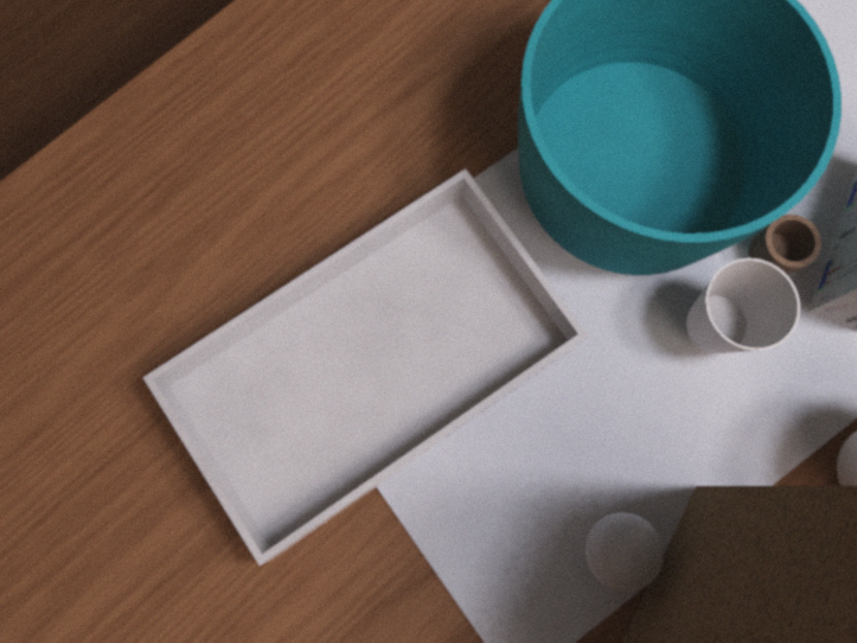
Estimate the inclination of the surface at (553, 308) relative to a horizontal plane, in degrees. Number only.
87
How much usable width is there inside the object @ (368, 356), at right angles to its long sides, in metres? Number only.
0.108
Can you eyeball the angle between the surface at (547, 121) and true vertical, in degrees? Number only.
90
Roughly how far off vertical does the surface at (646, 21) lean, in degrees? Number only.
6
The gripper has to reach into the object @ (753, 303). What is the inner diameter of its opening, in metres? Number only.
0.047
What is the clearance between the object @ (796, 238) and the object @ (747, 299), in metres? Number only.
0.021
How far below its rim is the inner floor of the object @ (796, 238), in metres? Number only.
0.025
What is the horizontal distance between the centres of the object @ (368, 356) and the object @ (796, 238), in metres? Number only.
0.246
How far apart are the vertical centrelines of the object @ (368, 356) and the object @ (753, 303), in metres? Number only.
0.201
